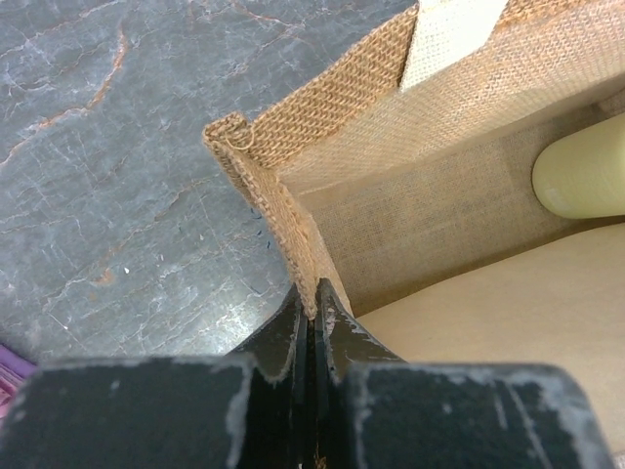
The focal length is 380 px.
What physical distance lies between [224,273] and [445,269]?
0.669ft

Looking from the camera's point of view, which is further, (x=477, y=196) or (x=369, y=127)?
(x=477, y=196)

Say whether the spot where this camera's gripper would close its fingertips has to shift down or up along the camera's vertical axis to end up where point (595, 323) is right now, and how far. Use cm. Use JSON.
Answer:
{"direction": "down", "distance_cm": 3.2}

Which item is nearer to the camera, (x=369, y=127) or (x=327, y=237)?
(x=369, y=127)

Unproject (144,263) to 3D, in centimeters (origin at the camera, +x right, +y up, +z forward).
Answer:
(-15.6, -2.6, 33.9)

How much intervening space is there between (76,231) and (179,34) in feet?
0.659

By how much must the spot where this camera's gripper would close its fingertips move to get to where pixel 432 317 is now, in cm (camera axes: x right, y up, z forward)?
(8.6, -4.2, 13.1)

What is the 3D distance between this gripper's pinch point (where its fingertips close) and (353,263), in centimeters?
20.2

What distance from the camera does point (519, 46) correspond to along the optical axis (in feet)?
0.473

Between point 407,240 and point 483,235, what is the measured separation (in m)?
0.074

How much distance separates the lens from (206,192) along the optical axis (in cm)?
34.5

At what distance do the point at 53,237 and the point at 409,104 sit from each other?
0.336 meters

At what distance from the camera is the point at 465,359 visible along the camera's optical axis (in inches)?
8.66

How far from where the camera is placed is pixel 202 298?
34.2 centimetres

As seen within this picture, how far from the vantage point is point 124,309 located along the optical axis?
0.337 meters

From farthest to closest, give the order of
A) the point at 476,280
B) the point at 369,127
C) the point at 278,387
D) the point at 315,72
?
the point at 315,72 → the point at 476,280 → the point at 369,127 → the point at 278,387

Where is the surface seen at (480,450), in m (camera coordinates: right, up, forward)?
(0.012, -0.017, 0.029)

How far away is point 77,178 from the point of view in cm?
33.8

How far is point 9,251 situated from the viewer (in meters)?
0.333

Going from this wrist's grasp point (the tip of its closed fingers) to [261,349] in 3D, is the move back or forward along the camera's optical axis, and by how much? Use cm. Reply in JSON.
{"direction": "back", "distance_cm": 6.7}

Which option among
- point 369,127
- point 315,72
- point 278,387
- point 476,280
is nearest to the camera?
point 278,387

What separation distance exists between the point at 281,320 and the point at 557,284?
24.9 centimetres

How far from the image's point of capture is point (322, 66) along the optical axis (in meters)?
0.355

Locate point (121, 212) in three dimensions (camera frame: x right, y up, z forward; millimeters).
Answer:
(-177, 19, 339)

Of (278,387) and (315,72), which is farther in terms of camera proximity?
(315,72)

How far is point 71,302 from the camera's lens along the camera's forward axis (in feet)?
1.098

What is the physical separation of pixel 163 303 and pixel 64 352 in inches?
3.77
